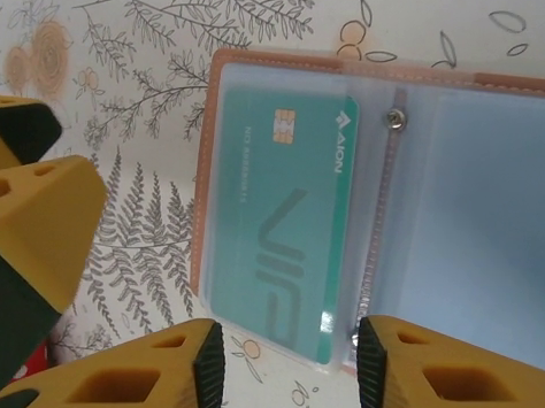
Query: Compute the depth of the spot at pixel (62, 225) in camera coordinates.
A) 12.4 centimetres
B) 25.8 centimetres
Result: A)
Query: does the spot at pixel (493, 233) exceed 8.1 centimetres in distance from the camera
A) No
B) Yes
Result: B)
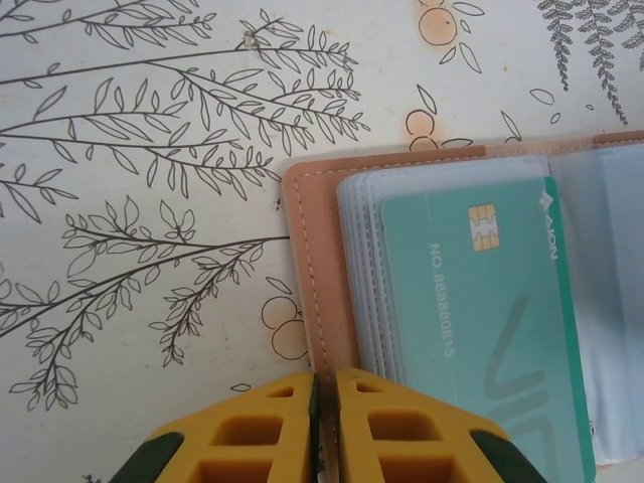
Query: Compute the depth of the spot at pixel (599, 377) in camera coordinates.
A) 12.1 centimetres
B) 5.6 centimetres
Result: A)
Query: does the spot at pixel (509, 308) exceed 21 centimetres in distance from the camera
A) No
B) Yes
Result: A)
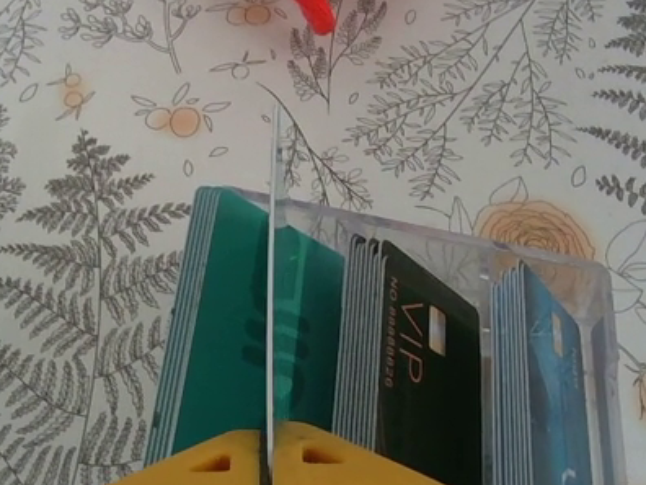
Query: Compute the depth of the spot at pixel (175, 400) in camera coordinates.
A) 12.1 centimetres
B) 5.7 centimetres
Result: A)
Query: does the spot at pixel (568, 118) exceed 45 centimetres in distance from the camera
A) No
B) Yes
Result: A)
